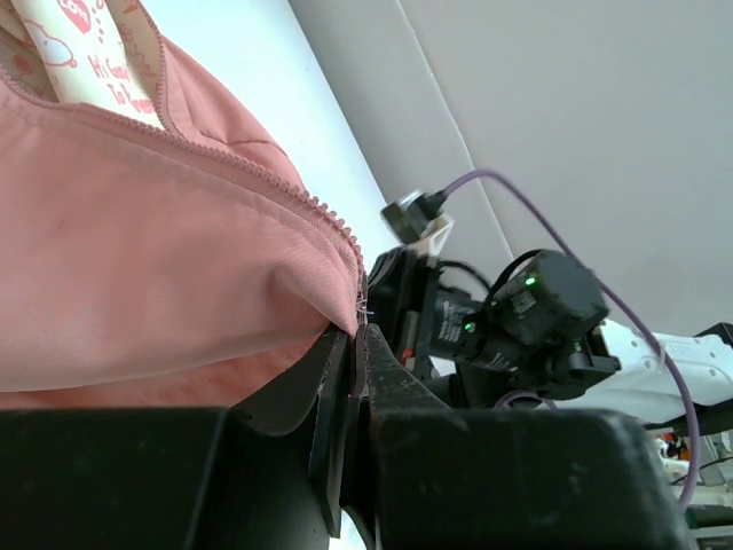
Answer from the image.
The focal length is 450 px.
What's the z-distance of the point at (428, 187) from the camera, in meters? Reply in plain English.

Depth: 0.755 meters.

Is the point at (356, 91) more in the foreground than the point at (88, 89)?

no

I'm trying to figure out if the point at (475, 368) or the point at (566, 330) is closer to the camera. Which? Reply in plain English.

The point at (566, 330) is nearer.

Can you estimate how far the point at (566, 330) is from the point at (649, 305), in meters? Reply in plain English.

It comes to 0.447 meters.

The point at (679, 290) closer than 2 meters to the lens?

yes

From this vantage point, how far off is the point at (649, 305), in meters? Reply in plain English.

0.687 meters or so.

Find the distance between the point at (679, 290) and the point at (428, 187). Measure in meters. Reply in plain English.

I'd say 0.414 meters.

